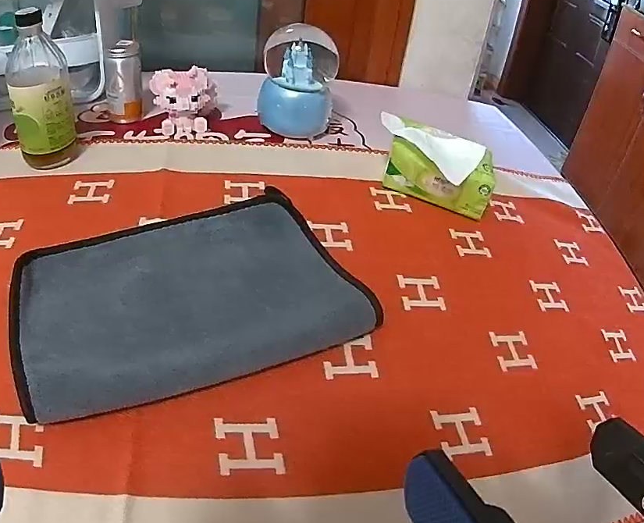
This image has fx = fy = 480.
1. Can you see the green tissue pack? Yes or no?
yes
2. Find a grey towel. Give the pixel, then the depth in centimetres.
(179, 304), 38.3cm
